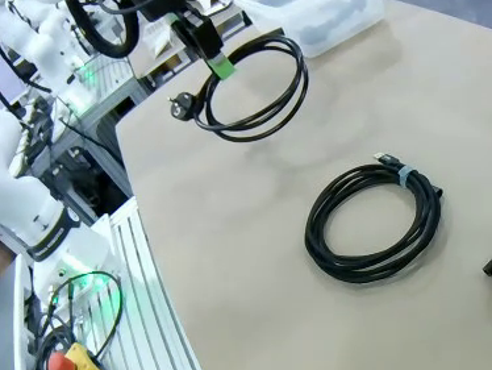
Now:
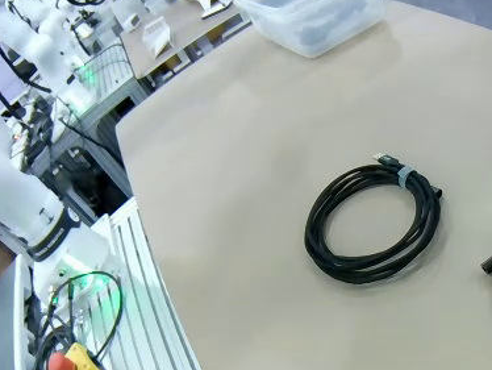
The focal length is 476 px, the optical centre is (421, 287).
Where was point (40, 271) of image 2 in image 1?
[39, 271]
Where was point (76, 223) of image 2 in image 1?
[76, 223]
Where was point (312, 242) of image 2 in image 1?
[312, 242]
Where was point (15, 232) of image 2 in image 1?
[14, 232]
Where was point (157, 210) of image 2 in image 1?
[157, 210]
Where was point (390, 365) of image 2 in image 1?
[390, 365]
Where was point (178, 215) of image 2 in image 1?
[178, 215]
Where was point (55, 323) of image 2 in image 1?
[55, 323]
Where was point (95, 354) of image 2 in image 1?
[95, 354]
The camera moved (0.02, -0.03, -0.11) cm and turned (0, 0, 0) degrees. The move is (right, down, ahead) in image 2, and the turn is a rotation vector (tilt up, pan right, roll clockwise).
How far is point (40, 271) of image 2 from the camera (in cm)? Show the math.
Match in image 1: (39, 271)
Lens distortion: too large to triangulate
Depth by eye ≈ 73.3 cm
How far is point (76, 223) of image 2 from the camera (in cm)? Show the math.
Match in image 1: (76, 223)
Lens distortion: too large to triangulate
Depth by eye ≈ 77.1 cm
